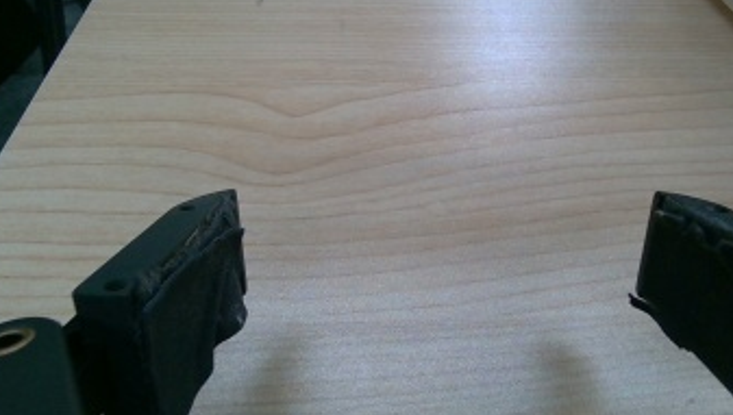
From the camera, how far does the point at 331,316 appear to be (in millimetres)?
120

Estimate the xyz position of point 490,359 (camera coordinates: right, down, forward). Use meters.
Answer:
(0.030, 0.037, 0.112)

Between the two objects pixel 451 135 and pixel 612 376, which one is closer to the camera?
pixel 612 376

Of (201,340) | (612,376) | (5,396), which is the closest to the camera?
(5,396)

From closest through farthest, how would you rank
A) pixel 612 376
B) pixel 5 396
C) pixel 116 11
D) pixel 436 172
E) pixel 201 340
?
pixel 5 396, pixel 201 340, pixel 612 376, pixel 436 172, pixel 116 11

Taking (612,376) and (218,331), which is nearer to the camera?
(218,331)

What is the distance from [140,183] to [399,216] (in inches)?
3.11

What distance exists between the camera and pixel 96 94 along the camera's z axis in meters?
0.170

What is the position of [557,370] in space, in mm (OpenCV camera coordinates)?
(46, 39, 110)

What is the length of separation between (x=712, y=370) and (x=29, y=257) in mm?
161

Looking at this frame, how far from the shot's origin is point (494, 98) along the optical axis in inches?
6.53

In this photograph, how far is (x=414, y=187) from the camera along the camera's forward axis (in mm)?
144

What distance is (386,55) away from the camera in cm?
18.1

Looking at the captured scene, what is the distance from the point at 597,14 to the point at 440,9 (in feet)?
0.221

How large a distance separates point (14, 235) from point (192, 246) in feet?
0.311

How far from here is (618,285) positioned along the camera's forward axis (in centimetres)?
12.3

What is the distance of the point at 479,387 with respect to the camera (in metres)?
0.109

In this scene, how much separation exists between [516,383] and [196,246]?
0.258 ft

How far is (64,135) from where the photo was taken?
0.159 m

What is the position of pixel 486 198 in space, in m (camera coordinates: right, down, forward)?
(0.036, -0.003, 0.140)

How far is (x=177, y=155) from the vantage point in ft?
0.502

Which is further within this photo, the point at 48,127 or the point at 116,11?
the point at 116,11

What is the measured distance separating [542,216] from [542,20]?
0.102 meters
